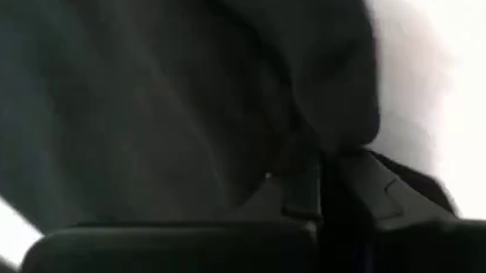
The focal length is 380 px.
Figure out whether the black garment at (143, 43) lies left or right of the hand.
A) right
B) left
B
Forward distance along the gripper's pointing direction, fingertips to the black garment at (143, 43)?
2.6 centimeters.
Gripper-frame vertical error to the black garment at (143, 43)?
A) up by 2.5 centimeters
B) down by 2.5 centimeters
A
